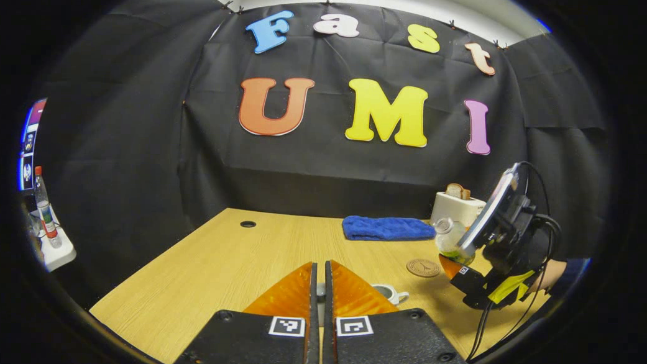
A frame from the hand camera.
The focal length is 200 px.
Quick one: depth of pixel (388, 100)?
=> 69.3cm
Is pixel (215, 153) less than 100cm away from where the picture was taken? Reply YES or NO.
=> YES
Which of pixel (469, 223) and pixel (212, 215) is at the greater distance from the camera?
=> pixel (212, 215)
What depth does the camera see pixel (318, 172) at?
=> 71.1cm
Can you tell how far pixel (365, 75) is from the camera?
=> 68.8cm
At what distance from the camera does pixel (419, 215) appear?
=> 73.5cm
